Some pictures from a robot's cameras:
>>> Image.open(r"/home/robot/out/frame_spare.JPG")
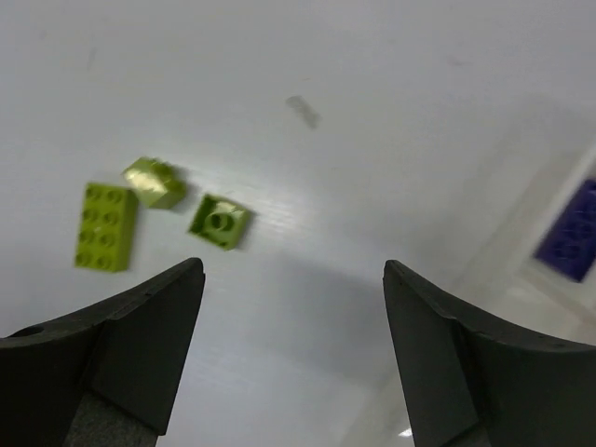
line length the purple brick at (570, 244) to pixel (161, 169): 28.5 centimeters
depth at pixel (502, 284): 25.6 centimeters
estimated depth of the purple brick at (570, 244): 24.4 centimeters
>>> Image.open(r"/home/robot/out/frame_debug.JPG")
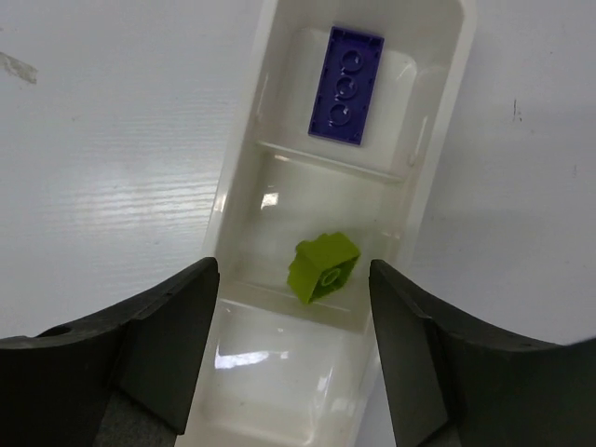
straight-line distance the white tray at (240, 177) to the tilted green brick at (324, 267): 6.2 centimeters
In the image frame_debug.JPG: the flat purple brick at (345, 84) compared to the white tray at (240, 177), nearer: the white tray
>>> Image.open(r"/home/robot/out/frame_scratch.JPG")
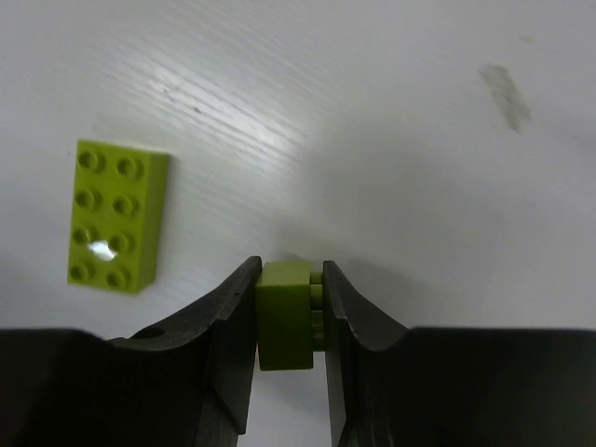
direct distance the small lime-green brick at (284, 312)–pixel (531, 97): 13.9 centimeters
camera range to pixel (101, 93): 16.3 centimeters
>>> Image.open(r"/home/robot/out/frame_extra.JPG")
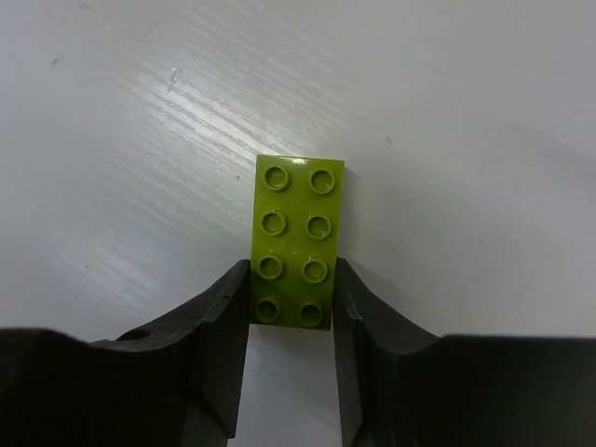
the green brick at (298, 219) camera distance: 13.3 centimeters
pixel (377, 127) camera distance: 15.0 centimeters
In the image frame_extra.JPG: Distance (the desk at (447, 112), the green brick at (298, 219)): 7.7 centimeters
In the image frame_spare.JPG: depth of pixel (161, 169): 25.7 centimeters
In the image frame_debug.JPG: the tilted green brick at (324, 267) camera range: 18.3 centimeters
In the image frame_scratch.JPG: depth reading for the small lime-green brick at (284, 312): 12.0 centimeters
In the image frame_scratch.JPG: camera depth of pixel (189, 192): 16.8 centimeters
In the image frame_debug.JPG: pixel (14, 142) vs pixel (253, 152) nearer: pixel (253, 152)
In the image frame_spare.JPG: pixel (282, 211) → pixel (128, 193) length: 11.4 centimeters
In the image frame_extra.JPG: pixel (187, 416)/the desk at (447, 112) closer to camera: pixel (187, 416)
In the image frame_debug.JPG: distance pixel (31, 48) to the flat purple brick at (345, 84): 19.9 centimeters
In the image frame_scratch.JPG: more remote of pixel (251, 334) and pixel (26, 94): pixel (26, 94)
